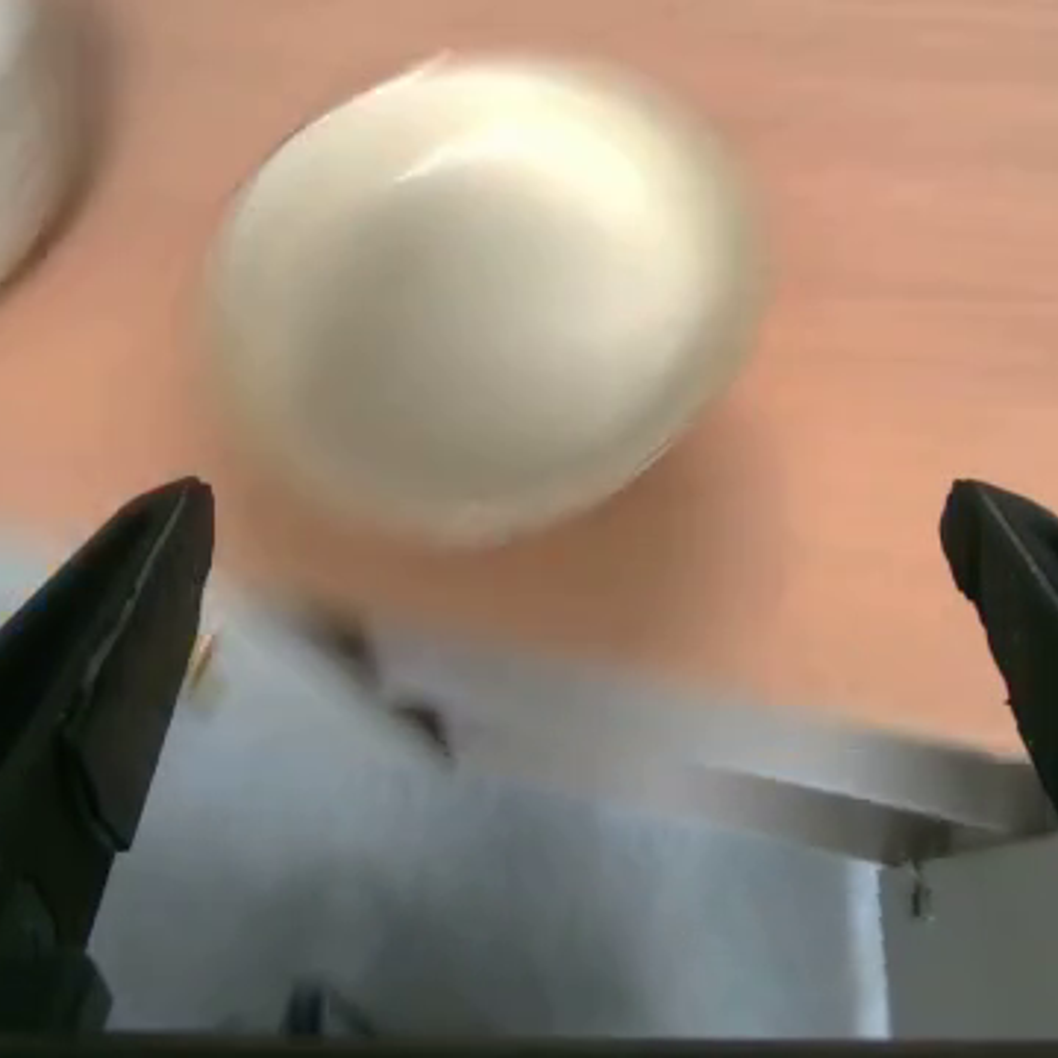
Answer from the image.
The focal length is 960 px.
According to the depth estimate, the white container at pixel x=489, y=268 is 10.8 inches from the camera.
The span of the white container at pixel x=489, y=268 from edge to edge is 5.9 inches.
